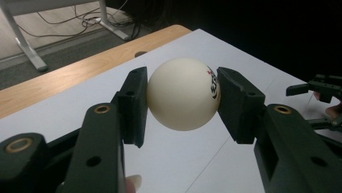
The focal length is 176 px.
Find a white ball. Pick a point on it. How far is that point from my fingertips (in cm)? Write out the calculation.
Where the fingertips would meet: at (178, 88), depth ≈ 10.8 cm
White ball: at (183, 94), depth ≈ 9.1 cm
Ahead = object depth − fingertip depth = 9.1 − 10.8 = -1.7 cm
Right of the fingertips ≈ 0.2 cm
Down from the fingertips ≈ 0.4 cm
Straight-line distance = √(ahead² + right² + down²) = √((-1.7)² + 0.2² + 0.4²) = 1.8 cm
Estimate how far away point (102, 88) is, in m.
0.374
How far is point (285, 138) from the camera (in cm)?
6.0
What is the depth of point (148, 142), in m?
0.299
